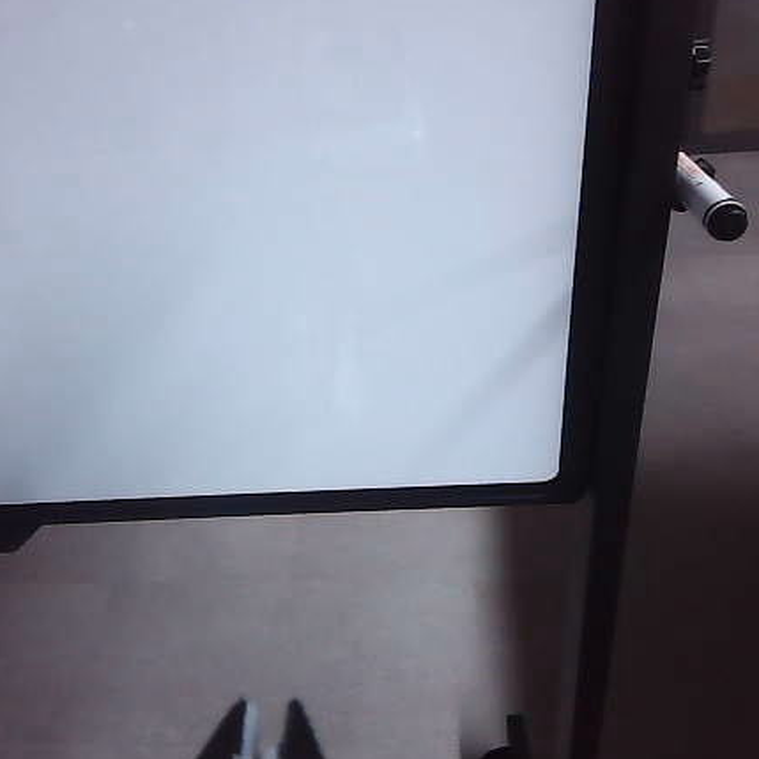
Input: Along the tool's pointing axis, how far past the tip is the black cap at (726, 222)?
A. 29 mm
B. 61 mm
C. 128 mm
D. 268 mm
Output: D
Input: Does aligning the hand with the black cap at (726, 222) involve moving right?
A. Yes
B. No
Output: A
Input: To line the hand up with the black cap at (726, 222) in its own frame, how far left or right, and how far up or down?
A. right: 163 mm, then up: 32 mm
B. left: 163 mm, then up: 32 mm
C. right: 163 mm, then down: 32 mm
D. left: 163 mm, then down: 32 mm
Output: C
